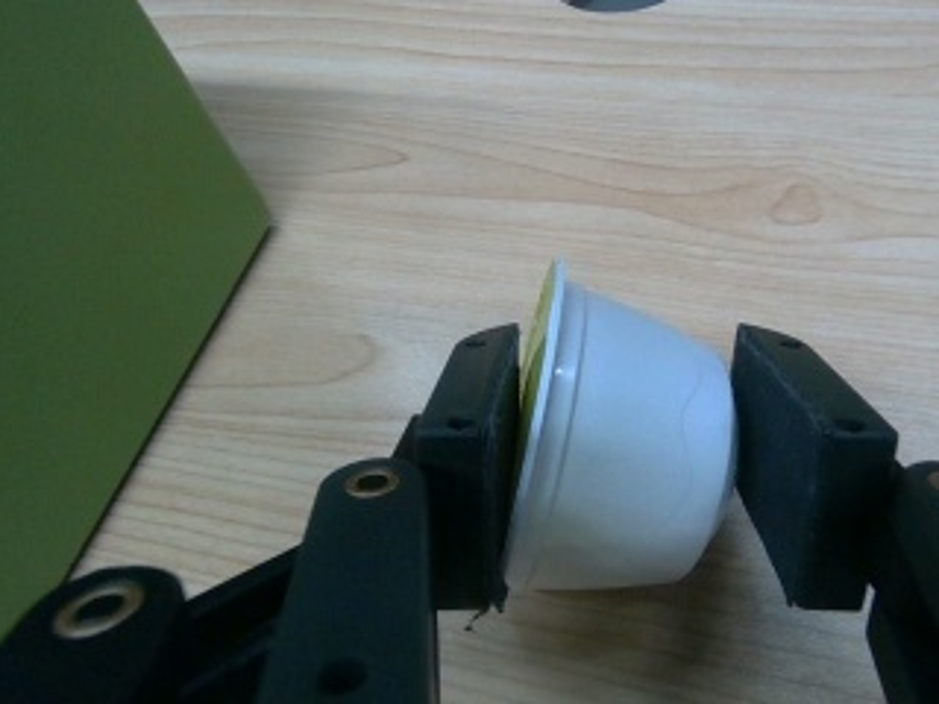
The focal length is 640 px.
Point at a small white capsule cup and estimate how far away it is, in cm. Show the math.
Location: (632, 459)
Endpoints: (522, 425), (735, 447)
Size in the image = sqrt((735 - 522)^2 + (447 - 425)^2) = 214 px
Real size: about 2.8 cm
Depth = focal length * real size / size in the image = 640 * 2.8 / 214 = 8.4 cm
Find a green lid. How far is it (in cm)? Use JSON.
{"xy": [60, 294], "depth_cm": 11.0}
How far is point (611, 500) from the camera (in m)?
0.078
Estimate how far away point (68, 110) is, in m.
0.108
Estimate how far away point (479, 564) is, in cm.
7.5
